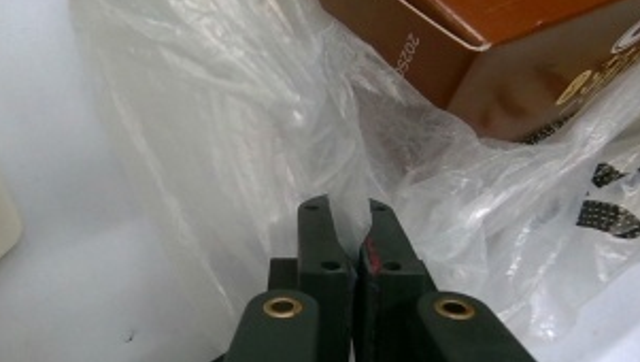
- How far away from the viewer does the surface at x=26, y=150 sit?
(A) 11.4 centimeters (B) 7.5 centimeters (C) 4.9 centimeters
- (A)
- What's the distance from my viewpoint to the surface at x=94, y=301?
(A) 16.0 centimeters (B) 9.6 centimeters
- (B)
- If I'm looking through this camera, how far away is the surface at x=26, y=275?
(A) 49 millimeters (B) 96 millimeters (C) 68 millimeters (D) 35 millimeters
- (B)
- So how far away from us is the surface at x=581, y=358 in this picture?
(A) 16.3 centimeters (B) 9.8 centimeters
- (B)
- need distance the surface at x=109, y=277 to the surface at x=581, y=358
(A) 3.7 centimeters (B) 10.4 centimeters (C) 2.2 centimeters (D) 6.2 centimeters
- (B)
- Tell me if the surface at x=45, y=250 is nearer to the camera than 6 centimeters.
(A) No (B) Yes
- (A)
